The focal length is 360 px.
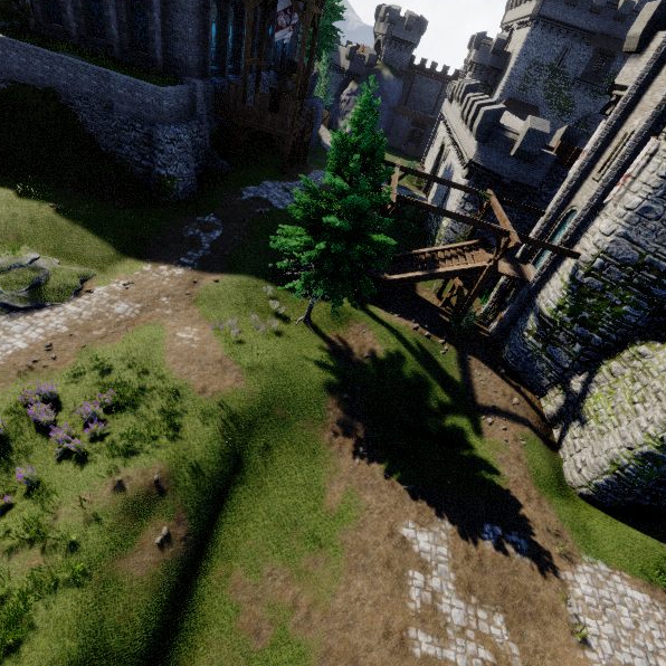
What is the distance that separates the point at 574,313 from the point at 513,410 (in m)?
5.68

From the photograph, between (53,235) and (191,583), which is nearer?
(191,583)

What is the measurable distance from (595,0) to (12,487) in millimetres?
66079

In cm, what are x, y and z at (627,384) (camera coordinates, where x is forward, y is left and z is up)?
(1587, -1295, -227)

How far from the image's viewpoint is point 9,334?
15.2 m

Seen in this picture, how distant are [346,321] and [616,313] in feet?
41.5

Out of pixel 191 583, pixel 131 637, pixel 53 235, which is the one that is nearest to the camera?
pixel 131 637

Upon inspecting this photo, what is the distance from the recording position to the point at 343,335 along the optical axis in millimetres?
19418

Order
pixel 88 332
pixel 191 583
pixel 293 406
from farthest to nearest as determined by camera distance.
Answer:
pixel 88 332
pixel 293 406
pixel 191 583

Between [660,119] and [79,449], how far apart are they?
25125mm

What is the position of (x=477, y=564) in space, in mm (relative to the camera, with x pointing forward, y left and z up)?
(12595, -5005, -8008)

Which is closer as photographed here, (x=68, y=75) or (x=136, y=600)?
(x=136, y=600)

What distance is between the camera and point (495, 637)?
36.6 feet

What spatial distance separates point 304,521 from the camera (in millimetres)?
12601

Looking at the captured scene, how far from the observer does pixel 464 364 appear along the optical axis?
19.8m

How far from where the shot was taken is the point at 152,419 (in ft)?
42.5

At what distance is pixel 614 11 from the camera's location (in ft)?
136

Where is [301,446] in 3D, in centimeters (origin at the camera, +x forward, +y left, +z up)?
(1453, 129, -456)

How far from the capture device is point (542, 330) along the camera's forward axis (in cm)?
1917

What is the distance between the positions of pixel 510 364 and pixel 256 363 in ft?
47.9

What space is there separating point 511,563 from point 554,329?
37.6 feet

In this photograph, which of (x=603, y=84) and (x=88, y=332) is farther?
(x=603, y=84)

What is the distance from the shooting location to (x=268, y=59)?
35826mm
